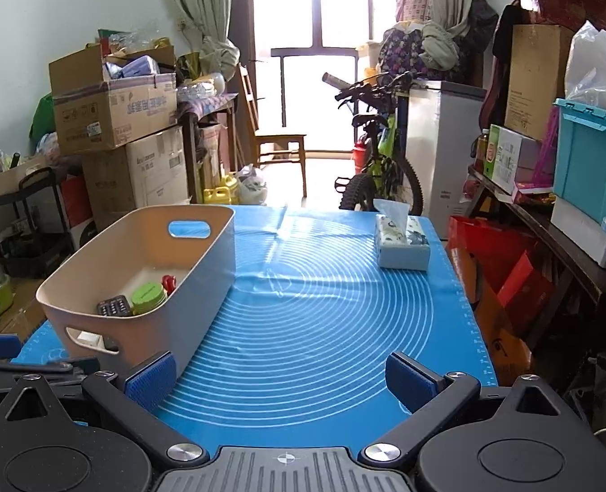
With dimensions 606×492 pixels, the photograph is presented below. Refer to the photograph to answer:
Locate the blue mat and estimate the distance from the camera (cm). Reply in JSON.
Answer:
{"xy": [324, 322], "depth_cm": 45.6}

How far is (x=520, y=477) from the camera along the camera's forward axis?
0.040m

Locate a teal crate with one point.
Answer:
[593,151]

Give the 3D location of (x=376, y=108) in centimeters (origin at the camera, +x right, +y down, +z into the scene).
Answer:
(35.7, -66.8, 149.9)

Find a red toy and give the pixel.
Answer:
(170,283)

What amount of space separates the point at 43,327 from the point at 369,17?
3.420 m

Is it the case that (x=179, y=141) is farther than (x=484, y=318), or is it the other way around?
(x=179, y=141)

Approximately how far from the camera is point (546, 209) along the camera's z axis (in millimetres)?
857

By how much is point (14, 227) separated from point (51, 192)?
250 millimetres

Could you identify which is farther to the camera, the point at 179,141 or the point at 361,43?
the point at 361,43

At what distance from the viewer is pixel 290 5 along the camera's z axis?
2640 millimetres

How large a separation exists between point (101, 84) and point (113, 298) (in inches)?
30.56

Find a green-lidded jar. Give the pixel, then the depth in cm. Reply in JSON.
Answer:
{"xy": [148, 296], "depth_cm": 39.9}

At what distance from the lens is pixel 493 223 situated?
1.202 metres

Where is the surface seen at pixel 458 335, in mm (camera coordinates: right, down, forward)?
(220, 121, 424)

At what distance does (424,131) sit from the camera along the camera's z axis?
1685mm

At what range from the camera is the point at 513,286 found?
0.877 meters

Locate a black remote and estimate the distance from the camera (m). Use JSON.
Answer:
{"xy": [113, 306], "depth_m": 0.419}

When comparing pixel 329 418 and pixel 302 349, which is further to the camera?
pixel 302 349

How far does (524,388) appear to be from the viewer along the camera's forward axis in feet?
0.238

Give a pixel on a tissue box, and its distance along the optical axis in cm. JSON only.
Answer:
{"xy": [402, 243], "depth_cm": 56.0}

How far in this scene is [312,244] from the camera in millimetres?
665

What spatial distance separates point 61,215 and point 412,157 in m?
1.885
